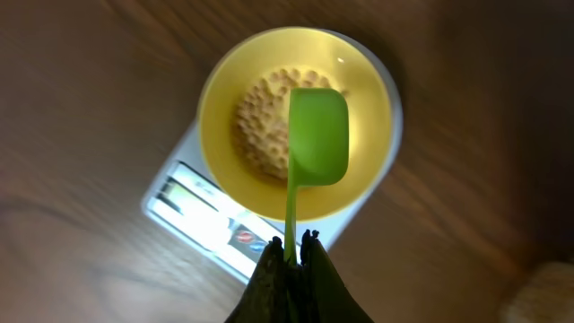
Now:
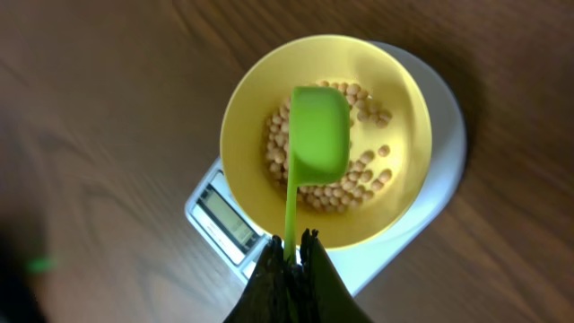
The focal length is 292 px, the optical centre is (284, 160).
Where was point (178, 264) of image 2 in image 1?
[140, 263]
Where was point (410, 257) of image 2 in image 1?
[362, 213]
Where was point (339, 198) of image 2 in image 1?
hidden
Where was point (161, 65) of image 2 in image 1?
[82, 48]
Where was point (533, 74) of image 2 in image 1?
[439, 57]
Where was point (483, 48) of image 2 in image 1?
[405, 35]
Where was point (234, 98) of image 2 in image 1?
[209, 89]
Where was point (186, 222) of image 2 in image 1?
[145, 219]
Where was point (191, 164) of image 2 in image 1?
[139, 158]
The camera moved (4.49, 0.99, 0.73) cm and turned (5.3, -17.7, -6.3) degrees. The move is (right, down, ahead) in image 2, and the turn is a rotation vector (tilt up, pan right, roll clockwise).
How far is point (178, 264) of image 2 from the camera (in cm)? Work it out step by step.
In image 1: (140, 263)
Lens distortion: small
With the camera's turn undone = (140, 263) rotated by (-5.3, 17.7, 6.3) degrees = (226, 272)
Disparity in x = 226 − 178 = 48 px
Pixels from centre = 226 − 284 = -58 px
Depth = (focal length × move right − pixels from centre × move ahead) / disparity = (292 × 4.49 − (-58) × 0.73) / 48 = (1311.08 − (-42.34)) / 48 = 1353.42 / 48 = 28.2 cm
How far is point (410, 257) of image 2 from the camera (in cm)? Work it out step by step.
In image 1: (362, 213)
Lens distortion: small
With the camera's turn undone = (362, 213) rotated by (-5.3, 17.7, 6.3) degrees = (465, 267)
Disparity in x = 465 − 410 = 55 px
Pixels from centre = 465 − 284 = 181 px
Depth = (focal length × move right − pixels from centre × move ahead) / disparity = (292 × 4.49 − 181 × 0.73) / 55 = (1311.08 − 132.13) / 55 = 1178.95 / 55 = 21.4 cm
